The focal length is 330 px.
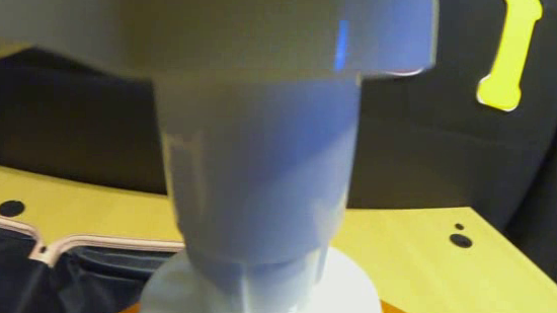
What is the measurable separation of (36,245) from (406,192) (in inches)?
26.65

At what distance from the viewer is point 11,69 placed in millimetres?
361

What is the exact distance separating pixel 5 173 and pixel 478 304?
96.3cm

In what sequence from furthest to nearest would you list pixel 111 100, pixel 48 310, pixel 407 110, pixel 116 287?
pixel 407 110 > pixel 111 100 > pixel 116 287 > pixel 48 310

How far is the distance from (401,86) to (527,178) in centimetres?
59.6

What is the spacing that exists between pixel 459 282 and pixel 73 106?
728 millimetres

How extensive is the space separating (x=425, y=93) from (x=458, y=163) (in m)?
0.23

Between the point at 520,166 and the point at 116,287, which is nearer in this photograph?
the point at 116,287

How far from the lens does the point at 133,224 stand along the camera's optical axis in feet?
1.69

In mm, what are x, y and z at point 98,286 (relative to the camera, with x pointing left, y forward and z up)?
(228, 347, -195)

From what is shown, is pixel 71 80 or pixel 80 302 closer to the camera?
pixel 80 302

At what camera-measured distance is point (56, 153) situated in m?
0.51

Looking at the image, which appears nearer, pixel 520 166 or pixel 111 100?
pixel 111 100

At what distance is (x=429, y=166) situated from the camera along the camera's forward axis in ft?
2.07

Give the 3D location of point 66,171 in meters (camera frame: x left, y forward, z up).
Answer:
(0.414, 0.548, -0.042)

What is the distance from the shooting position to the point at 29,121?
1.439 ft

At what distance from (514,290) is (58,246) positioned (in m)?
0.76

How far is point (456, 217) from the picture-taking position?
69.4 cm

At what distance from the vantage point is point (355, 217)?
0.65m

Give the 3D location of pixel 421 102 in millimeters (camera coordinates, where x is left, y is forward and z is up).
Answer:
(-252, 530, 103)

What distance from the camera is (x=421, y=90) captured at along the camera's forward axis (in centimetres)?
51.5

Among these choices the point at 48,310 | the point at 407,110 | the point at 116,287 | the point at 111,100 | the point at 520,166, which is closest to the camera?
the point at 48,310

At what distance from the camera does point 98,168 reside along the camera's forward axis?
21.21 inches
